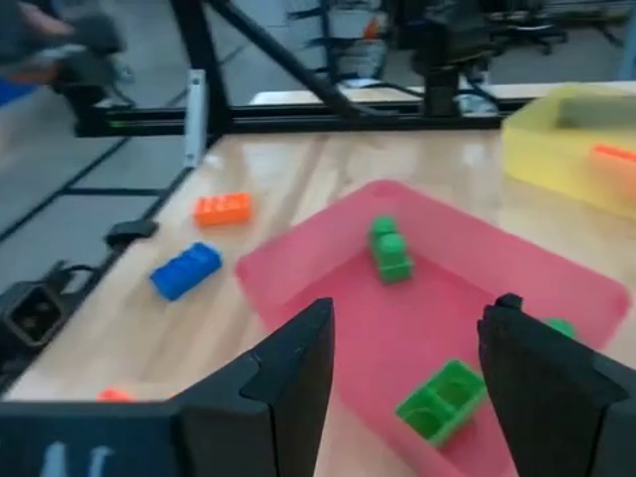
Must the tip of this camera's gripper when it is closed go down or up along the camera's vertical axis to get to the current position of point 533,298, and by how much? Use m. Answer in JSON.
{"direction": "down", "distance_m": 0.032}

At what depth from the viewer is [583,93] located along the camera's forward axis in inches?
22.25

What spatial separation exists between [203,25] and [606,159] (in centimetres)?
57.4

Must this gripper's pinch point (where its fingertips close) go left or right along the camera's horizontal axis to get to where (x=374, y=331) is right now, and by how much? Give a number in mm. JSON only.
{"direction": "right", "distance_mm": 28}

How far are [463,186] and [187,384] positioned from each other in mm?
378

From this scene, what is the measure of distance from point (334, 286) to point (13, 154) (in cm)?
355.8

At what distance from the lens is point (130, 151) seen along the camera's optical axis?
118.29 inches

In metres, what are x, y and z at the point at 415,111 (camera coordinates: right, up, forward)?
(0.161, 0.207, 0.687)

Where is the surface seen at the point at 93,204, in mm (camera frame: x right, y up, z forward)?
(-1216, 184, 2466)

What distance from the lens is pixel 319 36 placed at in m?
3.214

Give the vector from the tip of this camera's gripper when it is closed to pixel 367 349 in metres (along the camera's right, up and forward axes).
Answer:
(0.020, -0.073, 0.247)

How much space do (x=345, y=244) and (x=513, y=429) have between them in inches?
14.08

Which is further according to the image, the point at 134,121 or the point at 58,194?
the point at 58,194

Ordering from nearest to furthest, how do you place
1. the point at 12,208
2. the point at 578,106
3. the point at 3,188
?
the point at 578,106
the point at 12,208
the point at 3,188

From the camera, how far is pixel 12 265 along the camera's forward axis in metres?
2.117

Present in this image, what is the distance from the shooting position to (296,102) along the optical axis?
2.461 feet

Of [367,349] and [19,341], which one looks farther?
[19,341]

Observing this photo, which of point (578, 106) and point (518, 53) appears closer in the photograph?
point (578, 106)

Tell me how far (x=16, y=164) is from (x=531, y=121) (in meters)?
3.412

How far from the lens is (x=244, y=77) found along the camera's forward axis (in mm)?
2819

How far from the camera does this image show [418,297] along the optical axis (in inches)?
15.35

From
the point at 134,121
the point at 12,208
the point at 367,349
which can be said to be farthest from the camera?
the point at 12,208

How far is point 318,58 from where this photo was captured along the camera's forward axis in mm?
3246

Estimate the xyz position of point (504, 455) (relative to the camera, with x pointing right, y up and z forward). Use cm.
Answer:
(12.4, -14.4, 27.0)

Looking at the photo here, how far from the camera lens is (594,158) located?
424 millimetres

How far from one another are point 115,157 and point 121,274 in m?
2.765

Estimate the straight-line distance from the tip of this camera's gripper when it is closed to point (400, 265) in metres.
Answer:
0.295
